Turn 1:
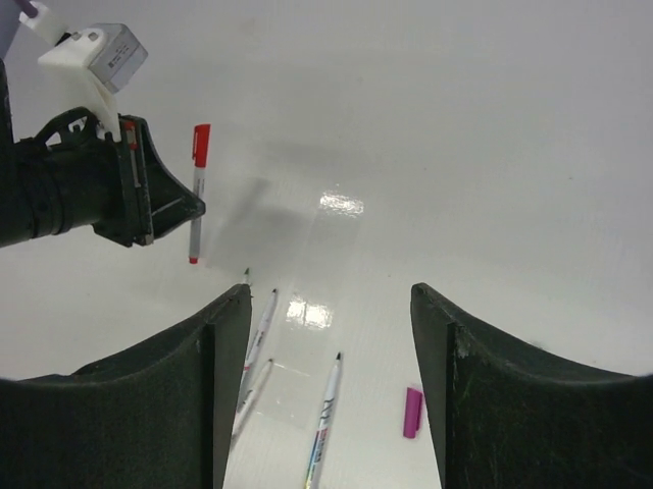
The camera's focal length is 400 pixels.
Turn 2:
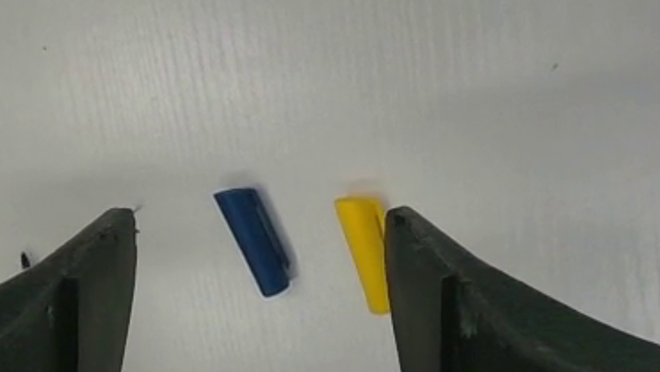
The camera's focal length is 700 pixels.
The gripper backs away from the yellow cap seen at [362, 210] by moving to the left.
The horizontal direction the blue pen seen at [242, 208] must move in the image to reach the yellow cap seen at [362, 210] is right.
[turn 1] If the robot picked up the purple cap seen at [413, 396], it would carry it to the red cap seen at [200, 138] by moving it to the left in the frame.
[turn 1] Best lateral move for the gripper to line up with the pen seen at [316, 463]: left.
